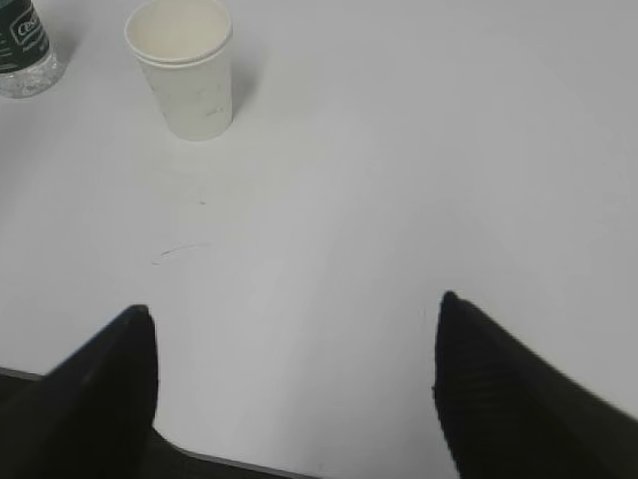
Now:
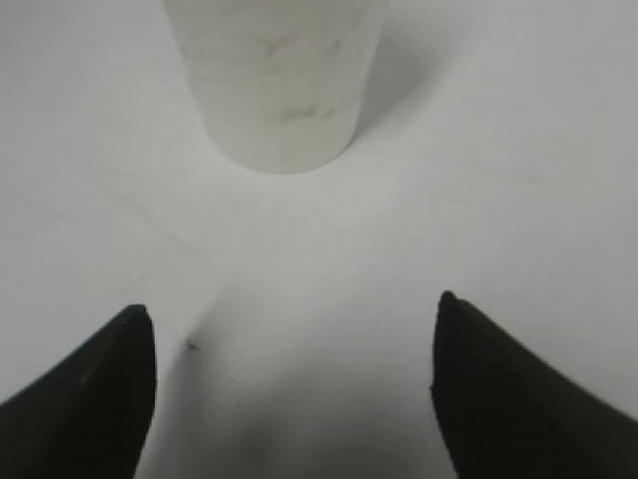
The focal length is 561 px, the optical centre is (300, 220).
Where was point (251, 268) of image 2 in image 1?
[211, 175]
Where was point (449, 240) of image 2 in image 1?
[281, 144]
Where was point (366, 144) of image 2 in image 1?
[238, 116]
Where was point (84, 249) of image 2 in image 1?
[144, 189]
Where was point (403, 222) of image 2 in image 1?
[262, 143]
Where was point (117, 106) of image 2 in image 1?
[124, 131]
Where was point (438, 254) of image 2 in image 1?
[279, 150]
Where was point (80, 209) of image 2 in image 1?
[133, 175]
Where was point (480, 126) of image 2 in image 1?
[283, 96]
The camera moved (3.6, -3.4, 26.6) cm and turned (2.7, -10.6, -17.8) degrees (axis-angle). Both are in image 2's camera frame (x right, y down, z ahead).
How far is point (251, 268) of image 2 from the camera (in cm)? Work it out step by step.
Same point in image 1: (211, 175)
Lens distortion: small
With the camera's turn undone = (211, 175) rotated by (-2.7, 10.6, 17.8) degrees = (328, 193)
Parallax in x = 328 - 251 = 77 px
Pixels from centre = 328 - 300 = 28 px
Depth = (focal length · move right - pixels from centre · move ahead) / parallax = (561 · 3.6 - 28 · 26.6) / 77 = (2019.6 - 744.8) / 77 = 1274.8 / 77 = 16.6 cm
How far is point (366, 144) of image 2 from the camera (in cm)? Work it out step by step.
Same point in image 1: (238, 116)
Lens distortion: small
With the camera's turn undone = (238, 116) rotated by (-2.7, 10.6, 17.8) degrees = (371, 145)
Parallax in x = 371 - 366 = 5 px, too small to triangulate
Estimated depth ≈ 19.9 cm
